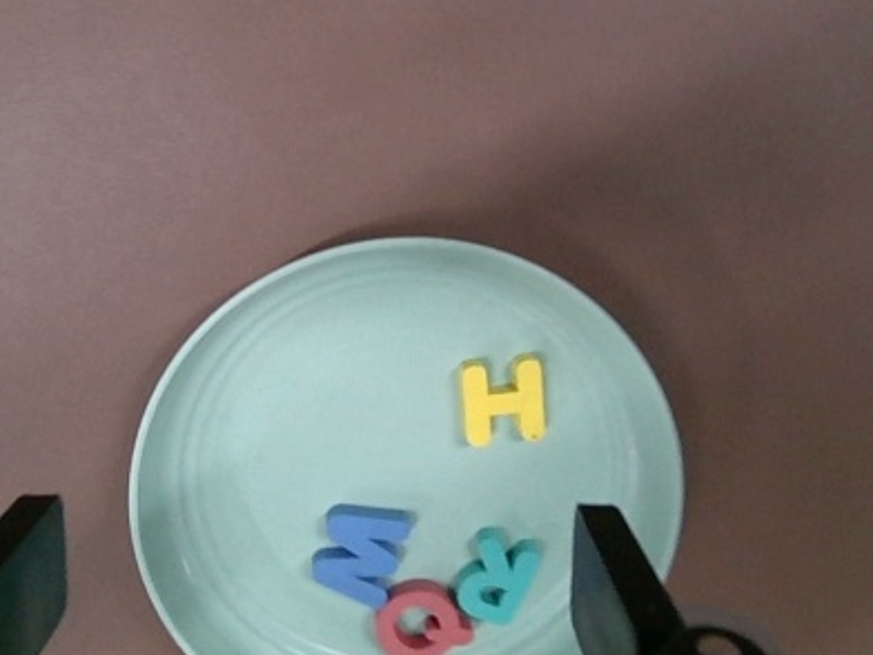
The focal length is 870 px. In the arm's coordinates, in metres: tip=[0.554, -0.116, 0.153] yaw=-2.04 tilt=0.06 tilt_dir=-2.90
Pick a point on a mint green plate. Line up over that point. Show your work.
Mint green plate: pixel (308, 399)
Going straight down, the gripper lands at: (333, 330)
Offset right in the picture ≈ -0.010 m
Offset up in the picture ≈ -0.026 m
Picture right, in the arm's axes = (cos(yaw), sin(yaw)) = (cos(-2.04), sin(-2.04)) = (-0.452, -0.892)
Picture up, in the arm's axes = (-sin(yaw), cos(yaw)) = (0.892, -0.452)
Move = offset right × picture right + offset up × picture up = -0.010 × (-0.452, -0.892) + (-0.026) × (0.892, -0.452) = (-0.019, 0.021) m
Goal = tip + move = (0.554, -0.116) + (-0.019, 0.021) = (0.535, -0.095) m
Distance to move = √((-0.019)² + 0.021²) = 0.028 m
Lined up before the move (within 0.02 m)? 0.028 ≥ 0.02, so no
